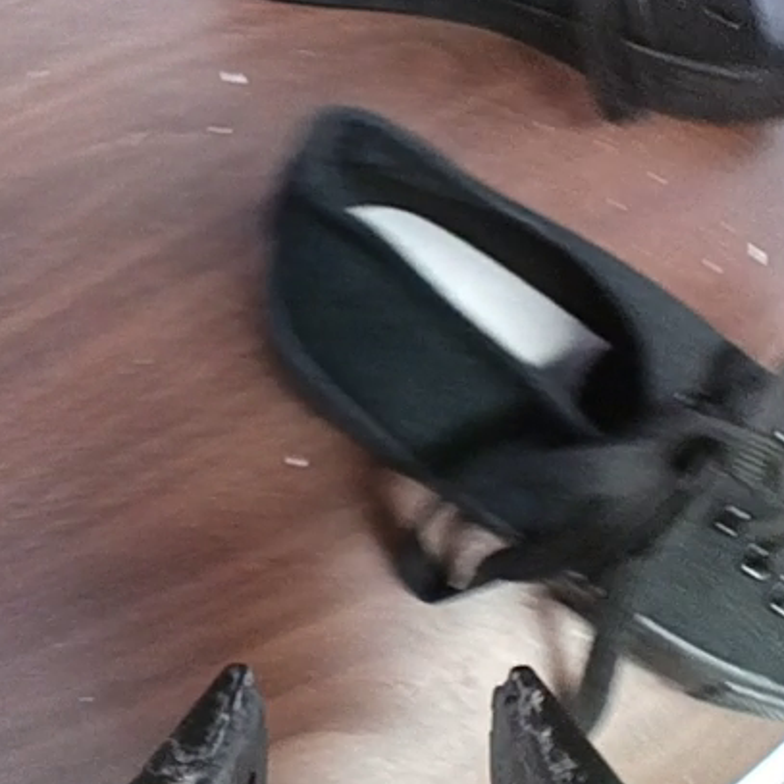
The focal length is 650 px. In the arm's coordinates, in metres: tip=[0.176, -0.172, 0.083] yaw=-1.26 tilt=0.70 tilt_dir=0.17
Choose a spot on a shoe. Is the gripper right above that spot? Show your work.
Shoe: at (673, 26)
Going straight down, the gripper lands at: (345, 630)
Error right in the image ≈ 0.103 m
Error up in the image ≈ 0.182 m
Image right, in the arm's axes = (cos(yaw), sin(yaw)) = (cos(-1.26), sin(-1.26)) = (0.306, -0.952)
Image up, in the arm's axes = (-sin(yaw), cos(yaw)) = (0.952, 0.306)
Move = error right × image right + error up × image up = 0.103 × (0.306, -0.952) + 0.182 × (0.952, 0.306) = (0.205, -0.042) m
Goal = tip + move = (0.176, -0.172) + (0.205, -0.042) = (0.381, -0.214) m
Distance to move = √(0.205² + (-0.042)²) = 0.209 m
Lined up (within 0.02 m)? 0.209 ≥ 0.02, so no
